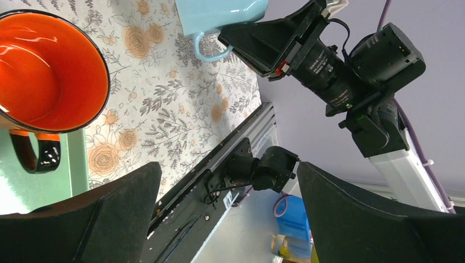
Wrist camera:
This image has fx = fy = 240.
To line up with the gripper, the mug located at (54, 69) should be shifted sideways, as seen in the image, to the right.
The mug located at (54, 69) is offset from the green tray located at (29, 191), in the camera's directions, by 2.0 cm right, 12.3 cm up and 0.5 cm forward.
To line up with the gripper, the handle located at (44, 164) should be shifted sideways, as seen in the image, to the right.
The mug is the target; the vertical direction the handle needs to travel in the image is up.
